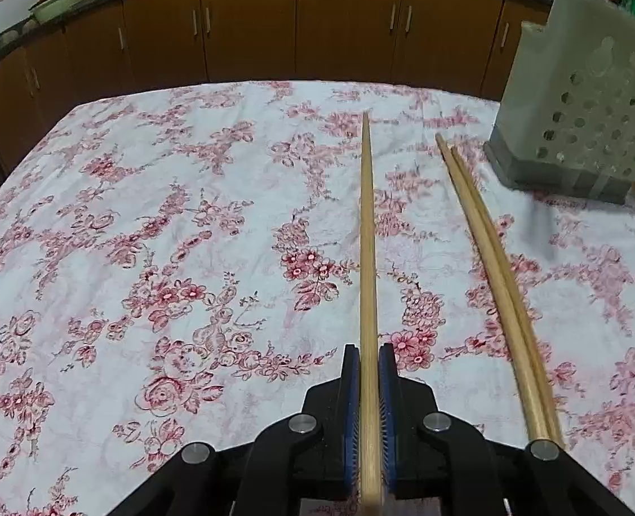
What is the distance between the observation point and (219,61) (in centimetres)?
122.7

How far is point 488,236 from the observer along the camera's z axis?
0.169 metres

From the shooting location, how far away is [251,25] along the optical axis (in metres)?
1.102

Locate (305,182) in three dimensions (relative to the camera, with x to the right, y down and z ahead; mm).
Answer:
(-8, -45, 205)

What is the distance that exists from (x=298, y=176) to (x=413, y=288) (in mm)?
101

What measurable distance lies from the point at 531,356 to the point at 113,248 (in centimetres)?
21.8

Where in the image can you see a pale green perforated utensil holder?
(590,111)

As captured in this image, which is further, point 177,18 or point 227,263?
point 177,18

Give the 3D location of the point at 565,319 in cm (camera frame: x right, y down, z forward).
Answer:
(12.1, 3.0, 13.8)

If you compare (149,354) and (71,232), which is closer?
(149,354)

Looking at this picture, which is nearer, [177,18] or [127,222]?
[127,222]

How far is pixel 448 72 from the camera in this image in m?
1.173

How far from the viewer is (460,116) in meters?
0.270

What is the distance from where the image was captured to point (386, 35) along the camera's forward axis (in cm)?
109.8

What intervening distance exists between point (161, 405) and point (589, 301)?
8.37 inches

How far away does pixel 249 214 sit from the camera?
188 mm

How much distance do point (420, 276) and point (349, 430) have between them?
98mm

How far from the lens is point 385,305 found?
5.85 inches

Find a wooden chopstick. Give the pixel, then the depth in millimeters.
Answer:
(366, 240), 163 millimeters
